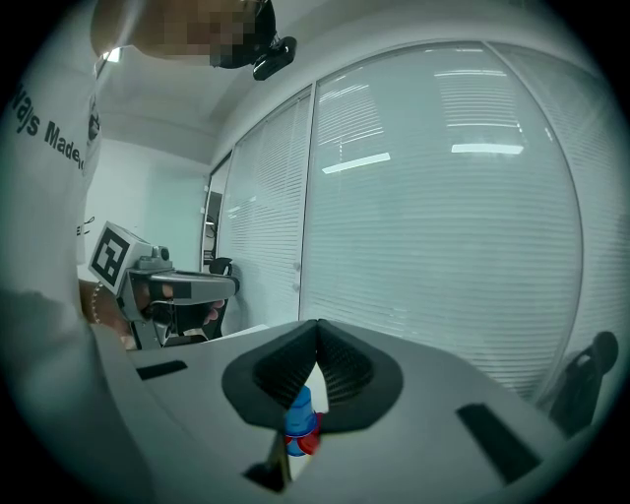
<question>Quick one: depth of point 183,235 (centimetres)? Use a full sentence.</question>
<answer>The estimated depth of point 183,235 from the camera is 165.2 centimetres.</answer>
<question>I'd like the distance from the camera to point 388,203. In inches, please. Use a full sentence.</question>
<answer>From where the picture was taken, point 388,203 is about 17.9 inches away.</answer>
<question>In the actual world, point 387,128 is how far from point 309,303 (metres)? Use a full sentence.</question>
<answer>The Euclidean distance from point 387,128 to point 309,303 measures 0.785 metres.</answer>
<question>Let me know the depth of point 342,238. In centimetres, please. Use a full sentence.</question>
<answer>Point 342,238 is at a depth of 55.6 centimetres.</answer>
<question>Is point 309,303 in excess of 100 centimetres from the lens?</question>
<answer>No</answer>
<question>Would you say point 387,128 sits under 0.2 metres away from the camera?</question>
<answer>No</answer>
